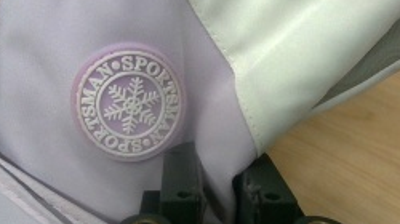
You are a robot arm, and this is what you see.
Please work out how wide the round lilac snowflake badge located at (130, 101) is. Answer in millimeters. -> 27 mm wide.
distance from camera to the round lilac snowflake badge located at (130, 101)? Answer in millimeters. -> About 86 mm.
